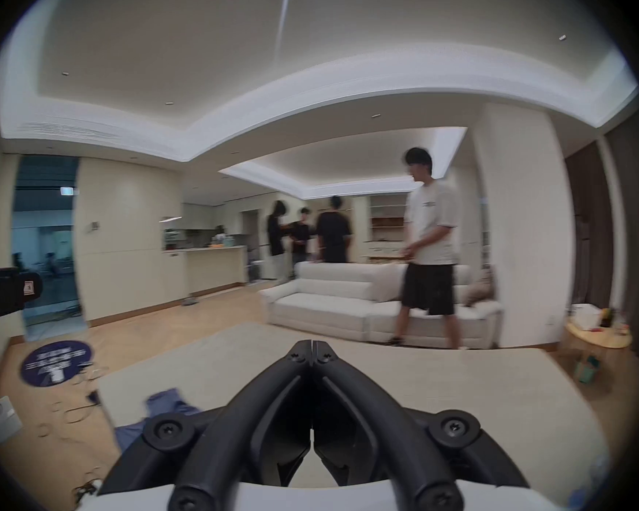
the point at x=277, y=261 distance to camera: 3.0 metres
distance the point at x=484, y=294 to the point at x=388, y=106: 2.0 metres
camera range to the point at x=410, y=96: 1.4 metres
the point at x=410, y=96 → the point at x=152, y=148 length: 3.3 metres
